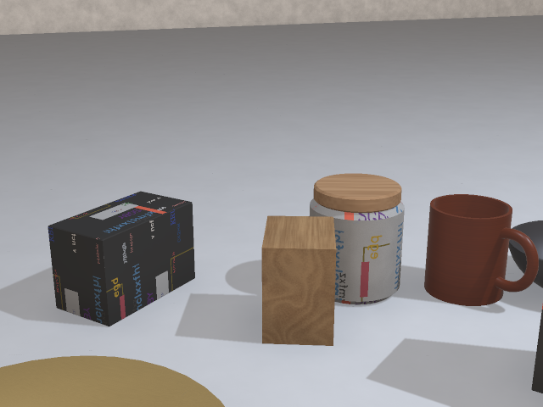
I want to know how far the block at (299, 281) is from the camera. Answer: 23 in
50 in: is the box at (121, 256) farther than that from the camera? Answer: Nope
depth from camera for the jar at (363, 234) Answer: 25 in
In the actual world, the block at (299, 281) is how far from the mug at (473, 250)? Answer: 7 in
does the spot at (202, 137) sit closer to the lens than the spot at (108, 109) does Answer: Yep
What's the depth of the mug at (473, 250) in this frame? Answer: 26 in
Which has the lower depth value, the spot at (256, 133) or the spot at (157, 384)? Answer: The spot at (157, 384)
